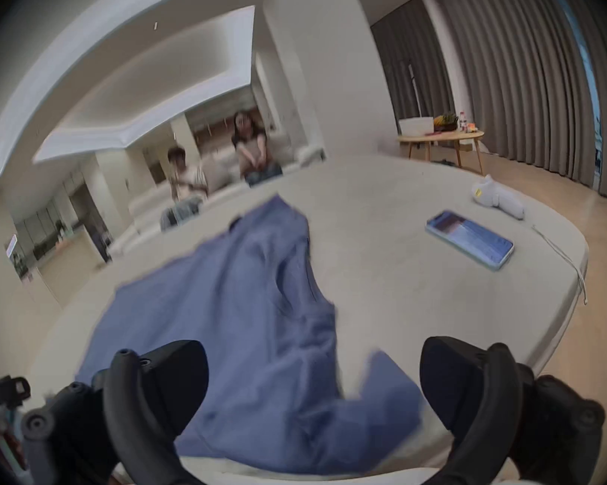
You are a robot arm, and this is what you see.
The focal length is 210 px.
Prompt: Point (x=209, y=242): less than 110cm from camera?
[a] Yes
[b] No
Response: [a]

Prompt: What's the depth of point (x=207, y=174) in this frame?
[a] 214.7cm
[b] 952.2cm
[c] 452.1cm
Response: [a]

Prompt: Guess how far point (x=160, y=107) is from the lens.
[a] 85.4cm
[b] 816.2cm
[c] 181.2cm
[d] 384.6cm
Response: [d]

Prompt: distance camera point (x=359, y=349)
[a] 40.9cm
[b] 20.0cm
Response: [b]

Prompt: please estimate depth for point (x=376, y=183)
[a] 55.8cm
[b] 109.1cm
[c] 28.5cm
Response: [a]

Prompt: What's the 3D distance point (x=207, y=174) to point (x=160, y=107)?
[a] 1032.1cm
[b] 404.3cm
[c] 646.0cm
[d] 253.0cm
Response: [b]

